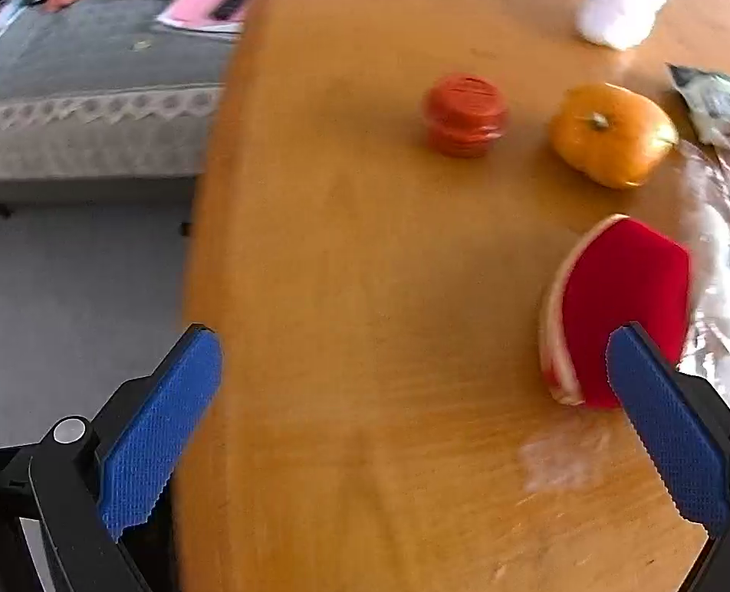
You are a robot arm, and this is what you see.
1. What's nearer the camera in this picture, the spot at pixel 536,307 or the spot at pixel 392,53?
The spot at pixel 536,307
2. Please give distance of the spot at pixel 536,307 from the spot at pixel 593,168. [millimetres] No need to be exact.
80 millimetres
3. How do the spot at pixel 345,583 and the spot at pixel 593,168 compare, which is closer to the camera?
The spot at pixel 345,583
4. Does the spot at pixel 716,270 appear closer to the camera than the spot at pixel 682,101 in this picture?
Yes
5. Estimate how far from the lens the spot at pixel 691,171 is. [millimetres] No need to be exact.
220 millimetres
